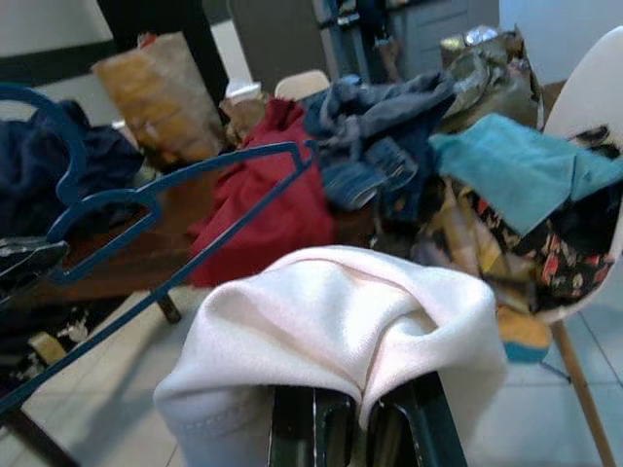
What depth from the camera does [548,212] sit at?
55.7cm

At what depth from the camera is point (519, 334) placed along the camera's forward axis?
0.57 metres

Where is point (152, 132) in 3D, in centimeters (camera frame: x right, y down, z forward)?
(-37.1, -22.0, 93.2)

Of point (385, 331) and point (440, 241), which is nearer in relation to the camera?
point (385, 331)

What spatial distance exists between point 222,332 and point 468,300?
48 millimetres

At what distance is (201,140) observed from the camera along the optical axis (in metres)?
0.95

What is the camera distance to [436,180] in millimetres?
629

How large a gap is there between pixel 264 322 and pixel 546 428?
1.04 metres

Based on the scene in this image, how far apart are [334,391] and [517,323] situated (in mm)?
598

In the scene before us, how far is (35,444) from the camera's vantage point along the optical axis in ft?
3.43

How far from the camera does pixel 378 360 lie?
70 mm

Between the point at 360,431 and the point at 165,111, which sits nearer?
the point at 360,431

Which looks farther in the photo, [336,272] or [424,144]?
[424,144]

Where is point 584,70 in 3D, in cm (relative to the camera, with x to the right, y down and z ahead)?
(48.2, -27.2, 68.9)

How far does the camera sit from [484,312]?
0.250 ft

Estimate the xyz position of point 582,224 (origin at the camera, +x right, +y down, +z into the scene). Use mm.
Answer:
(395, -2, 567)

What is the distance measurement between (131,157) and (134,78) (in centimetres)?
18.2

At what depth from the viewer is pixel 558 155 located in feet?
1.91

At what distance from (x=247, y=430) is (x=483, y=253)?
22.20 inches

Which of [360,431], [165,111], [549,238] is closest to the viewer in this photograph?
[360,431]

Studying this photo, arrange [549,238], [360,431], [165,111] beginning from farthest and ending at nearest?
[165,111], [549,238], [360,431]

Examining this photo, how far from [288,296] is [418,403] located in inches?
1.14

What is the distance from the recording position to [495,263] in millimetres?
566
